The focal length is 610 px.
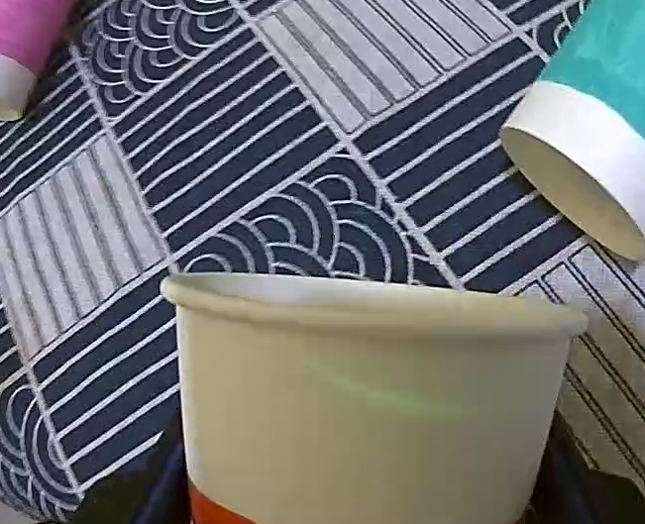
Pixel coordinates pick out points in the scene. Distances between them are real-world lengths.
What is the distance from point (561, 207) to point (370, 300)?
10.1 centimetres

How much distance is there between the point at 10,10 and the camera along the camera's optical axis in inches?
8.91

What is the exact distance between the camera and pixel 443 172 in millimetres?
192

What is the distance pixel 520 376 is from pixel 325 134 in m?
0.147

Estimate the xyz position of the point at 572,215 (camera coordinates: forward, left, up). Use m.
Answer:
(0.171, -0.074, 0.014)

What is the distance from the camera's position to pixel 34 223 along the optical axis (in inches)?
9.35

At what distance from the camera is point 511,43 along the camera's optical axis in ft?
0.657

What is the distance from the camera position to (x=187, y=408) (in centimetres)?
9.0

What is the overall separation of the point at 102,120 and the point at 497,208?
167 mm

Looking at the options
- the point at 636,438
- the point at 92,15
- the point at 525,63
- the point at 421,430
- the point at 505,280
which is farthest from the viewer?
the point at 92,15

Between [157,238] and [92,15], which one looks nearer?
[157,238]

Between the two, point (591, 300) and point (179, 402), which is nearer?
point (591, 300)

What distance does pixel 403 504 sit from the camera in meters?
0.076

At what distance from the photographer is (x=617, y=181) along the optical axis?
126mm

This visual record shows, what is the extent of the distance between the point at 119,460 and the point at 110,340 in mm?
43

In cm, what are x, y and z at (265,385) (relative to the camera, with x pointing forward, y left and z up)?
(7.6, 0.7, -1.6)

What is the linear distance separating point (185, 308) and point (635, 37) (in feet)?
0.393

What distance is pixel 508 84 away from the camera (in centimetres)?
19.5

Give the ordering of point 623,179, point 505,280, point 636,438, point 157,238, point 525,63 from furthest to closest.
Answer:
point 157,238 > point 525,63 > point 505,280 > point 636,438 > point 623,179

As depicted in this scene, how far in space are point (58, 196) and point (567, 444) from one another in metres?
0.218

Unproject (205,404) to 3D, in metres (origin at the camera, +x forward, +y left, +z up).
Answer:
(0.084, 0.017, -0.020)

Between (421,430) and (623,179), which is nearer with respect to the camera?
(421,430)

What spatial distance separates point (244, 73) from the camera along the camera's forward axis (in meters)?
0.229
